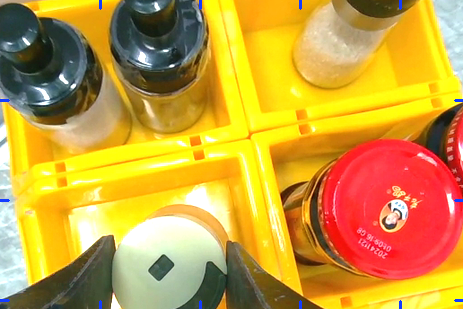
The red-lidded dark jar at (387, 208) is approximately 62 mm in width.
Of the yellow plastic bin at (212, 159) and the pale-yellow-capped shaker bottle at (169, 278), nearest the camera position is the pale-yellow-capped shaker bottle.
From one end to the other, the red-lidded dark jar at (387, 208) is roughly 92 mm.
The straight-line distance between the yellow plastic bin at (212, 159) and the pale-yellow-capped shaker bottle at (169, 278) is 106 mm.
